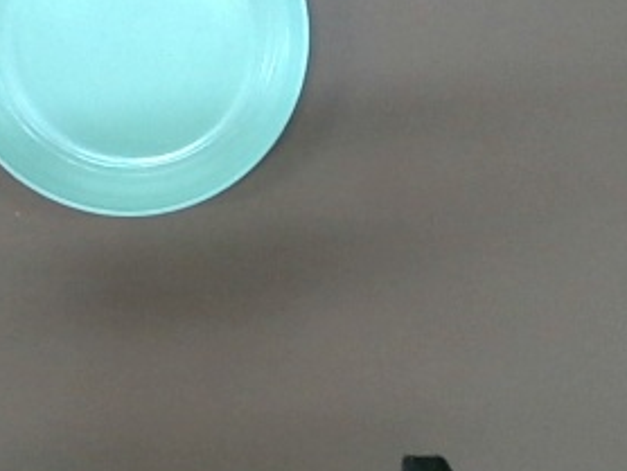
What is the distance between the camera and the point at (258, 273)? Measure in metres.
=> 0.530
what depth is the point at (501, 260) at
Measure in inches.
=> 21.5
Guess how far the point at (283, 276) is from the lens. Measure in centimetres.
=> 53.2
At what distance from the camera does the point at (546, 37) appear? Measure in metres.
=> 0.506
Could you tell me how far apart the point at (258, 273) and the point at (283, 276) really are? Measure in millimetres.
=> 15
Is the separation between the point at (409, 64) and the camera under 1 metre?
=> Yes.
